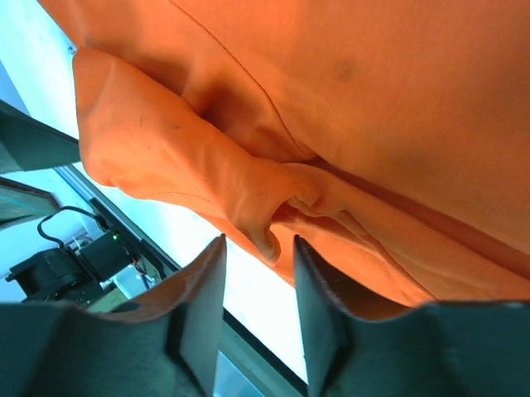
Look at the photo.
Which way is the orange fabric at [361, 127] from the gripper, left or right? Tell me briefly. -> Should be right.
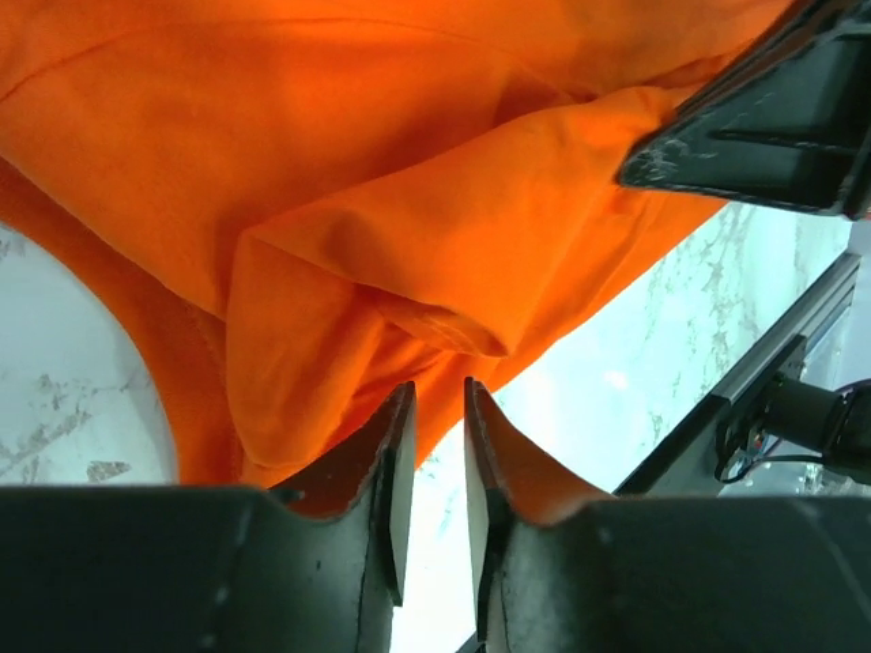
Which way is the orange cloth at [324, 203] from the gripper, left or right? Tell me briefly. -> Should be left.
